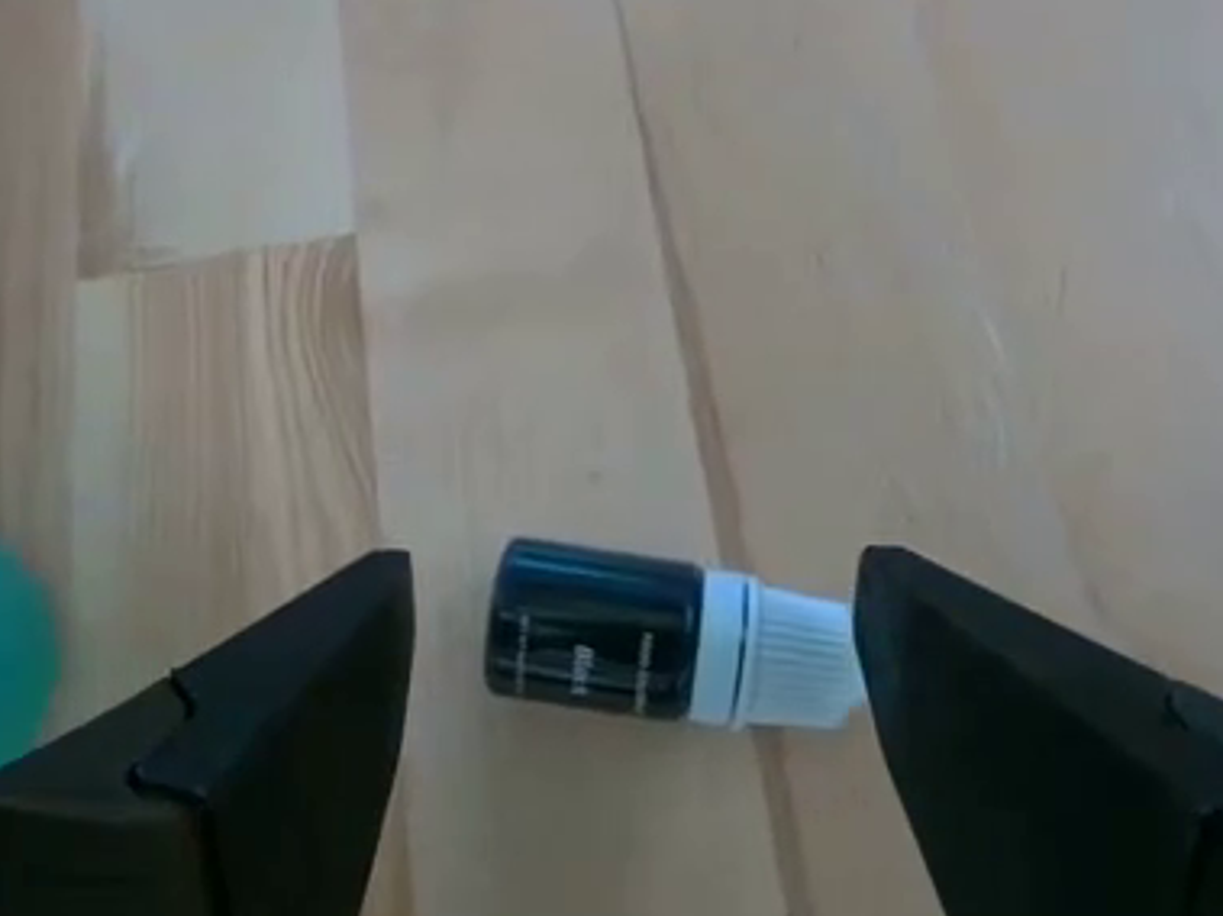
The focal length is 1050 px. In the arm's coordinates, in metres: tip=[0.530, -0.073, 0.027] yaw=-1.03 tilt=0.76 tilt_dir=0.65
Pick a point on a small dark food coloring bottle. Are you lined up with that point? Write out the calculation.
Small dark food coloring bottle: pixel (627, 633)
Where the gripper would land if lowered vertically: (644, 620)
Gap right in the image ≈ -0.002 m
Gap up in the image ≈ -0.001 m
Image right, in the arm's axes = (cos(yaw), sin(yaw)) = (cos(-1.03), sin(-1.03)) = (0.515, -0.857)
Image up, in the arm's axes = (-sin(yaw), cos(yaw)) = (0.857, 0.515)
Move = gap right * image right + gap up * image up = -0.002 * (0.515, -0.857) + (-0.001) * (0.857, 0.515) = (-0.002, 0.001) m
Target = tip + move = (0.530, -0.073) + (-0.002, 0.001) = (0.528, -0.072) m
Length of the move = sqrt((-0.002)^2 + 0.001^2) = 0.002 m
Lined up (within 0.02 m)? 0.002 < 0.02, so yes
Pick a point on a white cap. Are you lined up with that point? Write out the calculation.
White cap: pixel (779, 669)
Where the gripper would land if lowered vertically: (644, 620)
Gap right in the image ≈ 0.014 m
Gap up in the image ≈ -0.005 m
Image right, in the arm's axes = (cos(yaw), sin(yaw)) = (cos(-1.03), sin(-1.03)) = (0.515, -0.857)
Image up, in the arm's axes = (-sin(yaw), cos(yaw)) = (0.857, 0.515)
Move = gap right * image right + gap up * image up = 0.014 * (0.515, -0.857) + (-0.005) * (0.857, 0.515) = (0.003, -0.015) m
Target = tip + move = (0.530, -0.073) + (0.003, -0.015) = (0.533, -0.088) m
Length of the move = sqrt(0.003^2 + (-0.015)^2) = 0.015 m
Lined up (within 0.02 m)? 0.015 < 0.02, so yes
